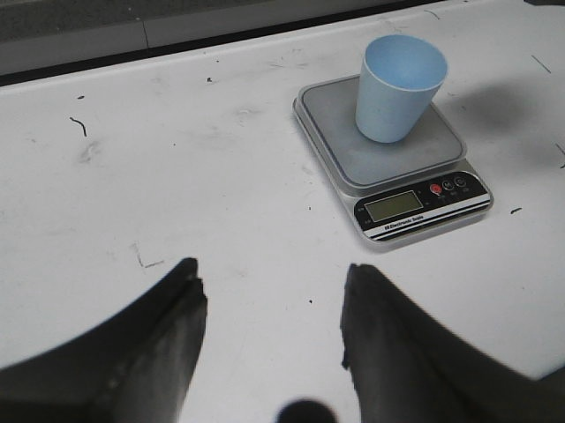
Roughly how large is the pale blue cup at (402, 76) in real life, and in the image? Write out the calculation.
Real size ≈ 10.0 cm
Edge pixels: (387, 142), (412, 36)
Size in pixels = √((412 - 387)² + (142 - 36)²) = 109 px
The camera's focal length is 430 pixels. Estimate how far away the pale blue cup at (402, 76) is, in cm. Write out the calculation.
Distance = focal length · real size / size in pixels = 430 · 10.0 / 109 = 39.4 cm
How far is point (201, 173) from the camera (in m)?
0.45
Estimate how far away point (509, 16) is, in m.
0.65
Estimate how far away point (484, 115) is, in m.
0.53
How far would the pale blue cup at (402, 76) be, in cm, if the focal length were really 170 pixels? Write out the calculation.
Distance = focal length · real size / size in pixels = 170 · 10.0 / 109 = 15.6 cm
